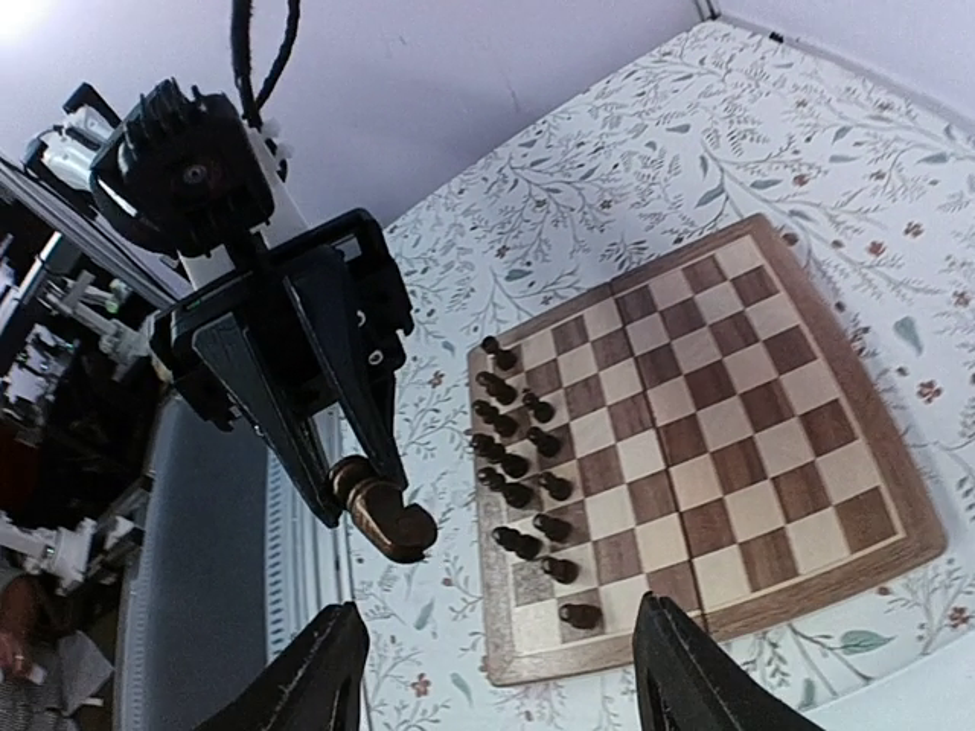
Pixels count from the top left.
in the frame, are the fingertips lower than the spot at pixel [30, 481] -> yep
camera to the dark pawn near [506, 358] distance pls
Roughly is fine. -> approximately 43 cm
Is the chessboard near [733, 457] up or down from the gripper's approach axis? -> down
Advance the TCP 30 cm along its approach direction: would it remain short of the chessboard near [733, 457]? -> nope
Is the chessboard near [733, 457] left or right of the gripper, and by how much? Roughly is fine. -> 15 cm right
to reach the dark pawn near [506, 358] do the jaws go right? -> yep
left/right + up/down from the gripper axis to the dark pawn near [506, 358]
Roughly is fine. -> 1 cm right, 9 cm down
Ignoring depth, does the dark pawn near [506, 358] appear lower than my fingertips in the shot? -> nope
